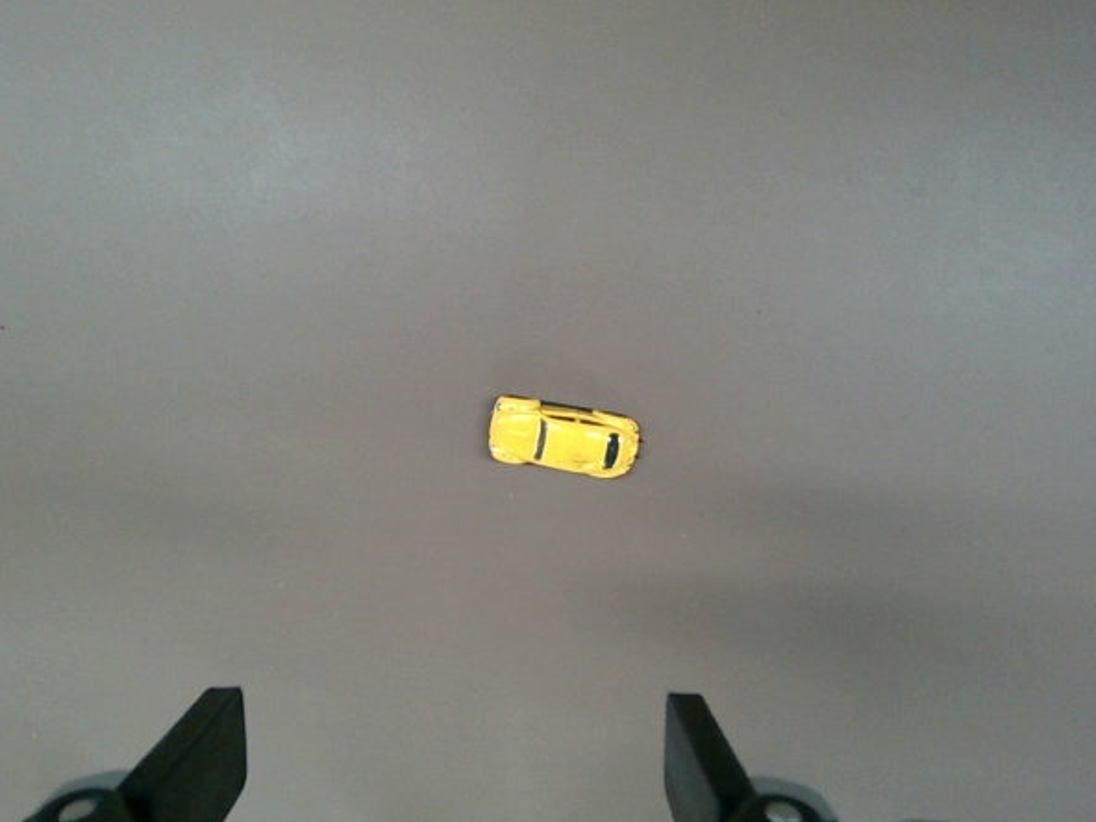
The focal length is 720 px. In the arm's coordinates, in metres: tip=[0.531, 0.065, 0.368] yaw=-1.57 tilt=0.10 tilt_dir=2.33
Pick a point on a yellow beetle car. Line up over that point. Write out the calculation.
Yellow beetle car: at (543, 434)
Going straight down, the gripper lands at: (524, 440)
Error right in the image: about 0.013 m
Error up in the image: about 0.005 m
Image right, in the arm's axes = (cos(yaw), sin(yaw)) = (cos(-1.57), sin(-1.57)) = (0.001, -1.000)
Image up, in the arm's axes = (-sin(yaw), cos(yaw)) = (1.000, 0.001)
Move = error right * image right + error up * image up = 0.013 * (0.001, -1.000) + 0.005 * (1.000, 0.001) = (0.005, -0.013) m
Goal = tip + move = (0.531, 0.065) + (0.005, -0.013) = (0.536, 0.052) m
Length of the move = sqrt(0.005^2 + (-0.013)^2) = 0.014 m
Lined up to begin with (within 0.02 m)? 0.014 < 0.02, so yes
